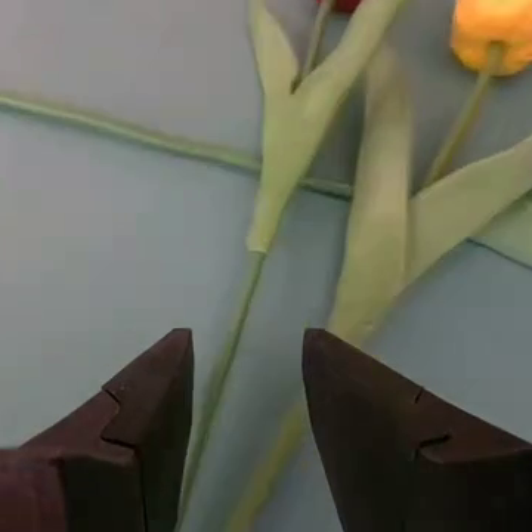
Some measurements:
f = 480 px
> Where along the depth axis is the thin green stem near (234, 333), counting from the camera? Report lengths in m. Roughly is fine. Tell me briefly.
0.13 m from the camera.
